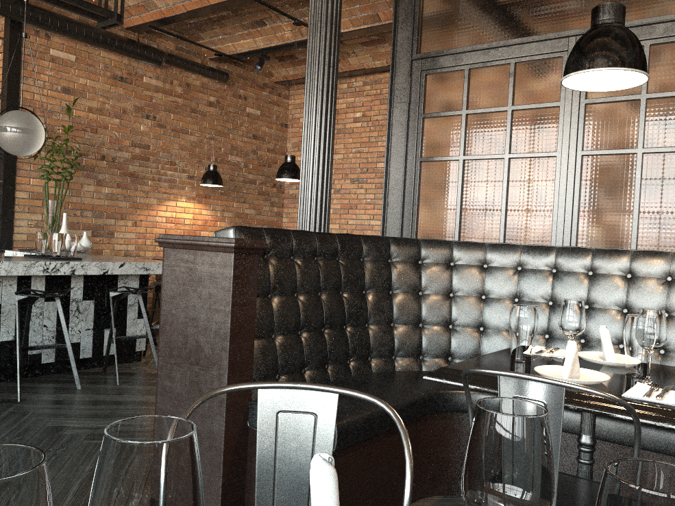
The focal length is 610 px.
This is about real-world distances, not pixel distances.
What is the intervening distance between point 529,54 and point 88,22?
199 inches

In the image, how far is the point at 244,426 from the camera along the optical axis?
2438mm

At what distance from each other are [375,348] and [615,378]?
1362 millimetres

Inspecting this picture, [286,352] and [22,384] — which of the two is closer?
[286,352]

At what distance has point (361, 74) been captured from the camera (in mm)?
8569

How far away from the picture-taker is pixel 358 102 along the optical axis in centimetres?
861

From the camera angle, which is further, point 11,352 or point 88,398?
point 11,352

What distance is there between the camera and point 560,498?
1.75 meters

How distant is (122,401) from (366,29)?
15.0ft

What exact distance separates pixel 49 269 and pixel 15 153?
0.91 meters

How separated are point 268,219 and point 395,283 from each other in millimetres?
6042

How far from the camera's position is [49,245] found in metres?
5.03

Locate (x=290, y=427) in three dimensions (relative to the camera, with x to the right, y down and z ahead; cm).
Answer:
(-10, 37, 129)

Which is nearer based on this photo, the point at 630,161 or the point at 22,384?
the point at 630,161

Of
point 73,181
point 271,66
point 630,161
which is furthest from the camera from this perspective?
point 271,66

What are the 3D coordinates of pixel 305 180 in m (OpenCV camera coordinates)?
(-0.19, -0.44, 3.68)

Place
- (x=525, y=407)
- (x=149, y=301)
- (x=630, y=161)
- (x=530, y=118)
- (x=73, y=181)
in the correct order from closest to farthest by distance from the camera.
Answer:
1. (x=525, y=407)
2. (x=630, y=161)
3. (x=530, y=118)
4. (x=73, y=181)
5. (x=149, y=301)

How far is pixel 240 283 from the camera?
2379 millimetres

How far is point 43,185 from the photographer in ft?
19.8

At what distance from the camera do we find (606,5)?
2.09 m

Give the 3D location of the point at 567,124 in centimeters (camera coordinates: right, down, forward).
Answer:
(137, -76, 360)

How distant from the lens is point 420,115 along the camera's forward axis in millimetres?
4204

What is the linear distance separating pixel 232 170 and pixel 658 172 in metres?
6.13
